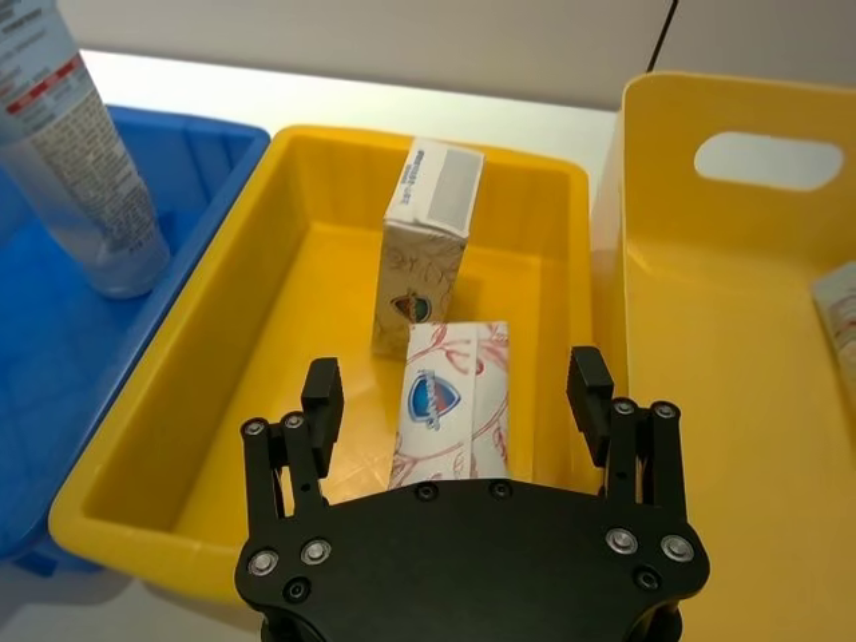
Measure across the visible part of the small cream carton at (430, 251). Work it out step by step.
Physical span ≈ 3.0 cm
Opposite edges: (383, 242), (460, 258)
Span in pixels = √((460 − 383)² + (258 − 242)²) = 79 px
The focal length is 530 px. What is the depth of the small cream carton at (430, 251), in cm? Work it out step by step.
Depth = focal length × physical span / span in pixels = 530 × 3.0 / 79 = 20.1 cm
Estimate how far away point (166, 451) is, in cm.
21.0
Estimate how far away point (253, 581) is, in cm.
10.4
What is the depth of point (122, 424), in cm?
18.1
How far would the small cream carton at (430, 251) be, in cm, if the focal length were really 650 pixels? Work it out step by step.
Depth = focal length × physical span / span in pixels = 650 × 3.0 / 79 = 24.7 cm
